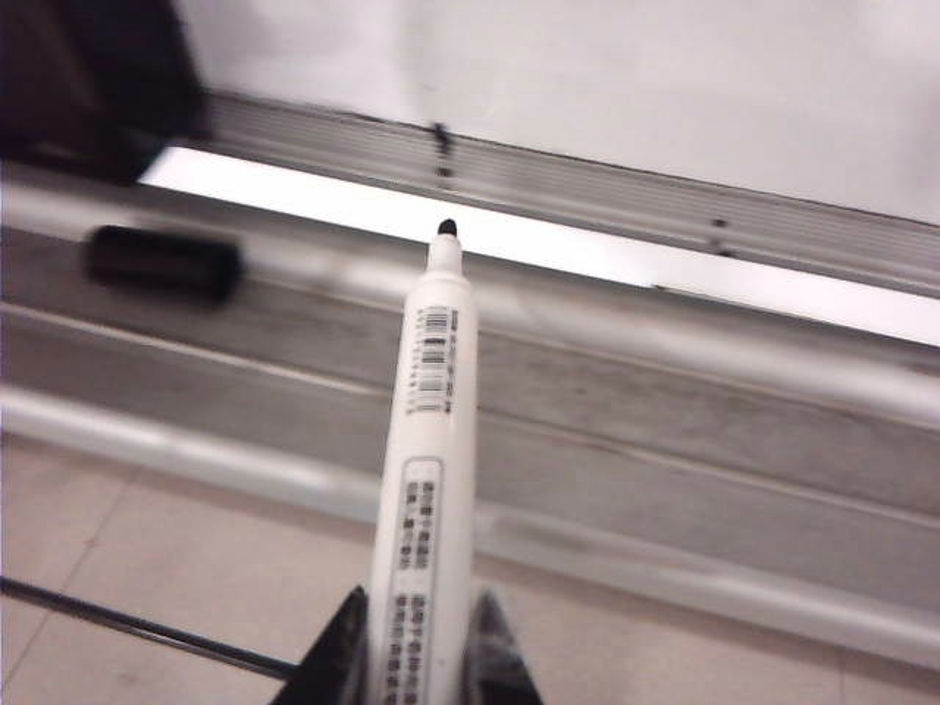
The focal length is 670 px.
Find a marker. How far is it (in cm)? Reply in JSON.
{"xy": [419, 588], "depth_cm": 8.9}
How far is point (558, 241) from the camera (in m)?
0.16
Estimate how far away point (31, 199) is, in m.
0.18
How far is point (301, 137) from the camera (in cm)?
15.3
